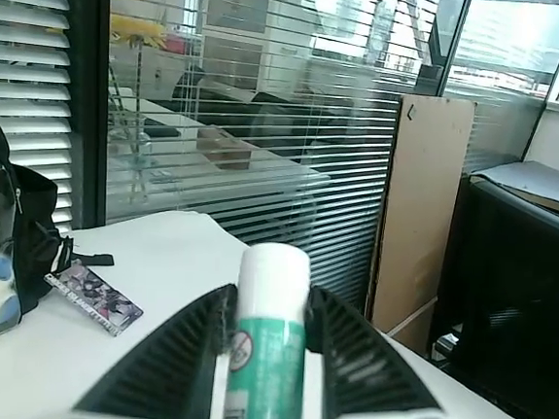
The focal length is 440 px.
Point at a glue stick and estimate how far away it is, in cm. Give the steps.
Position in the image: (270, 363)
Endpoints: (233, 350), (304, 354)
Apparent size = √((304 - 233)² + (354 - 350)²) = 71 px
True size ≈ 2.0 cm
Distance = focal length · true size / apparent size = 440 · 2.0 / 71 = 12.4 cm
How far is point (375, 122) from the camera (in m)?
1.034
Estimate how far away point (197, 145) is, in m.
0.759
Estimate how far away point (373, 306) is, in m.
1.105
